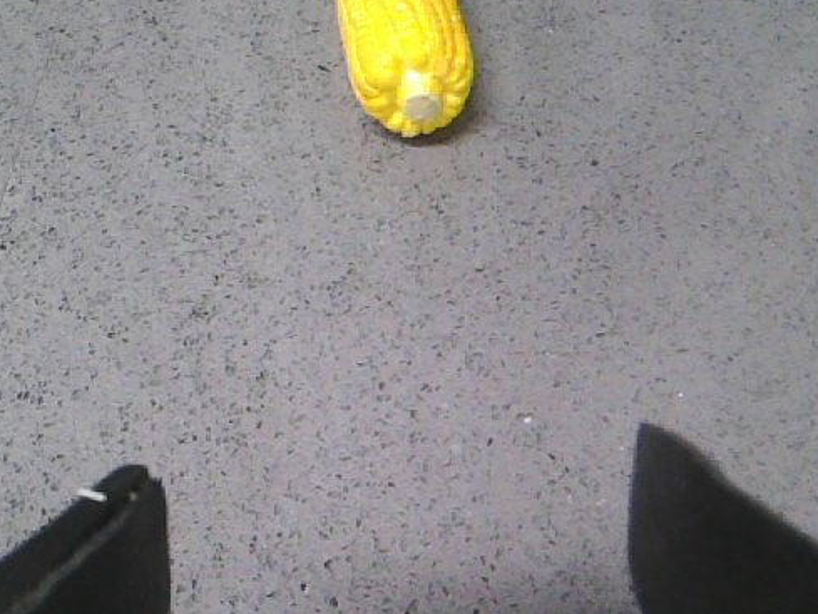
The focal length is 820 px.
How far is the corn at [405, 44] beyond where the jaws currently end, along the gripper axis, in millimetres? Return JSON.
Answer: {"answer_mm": 232}
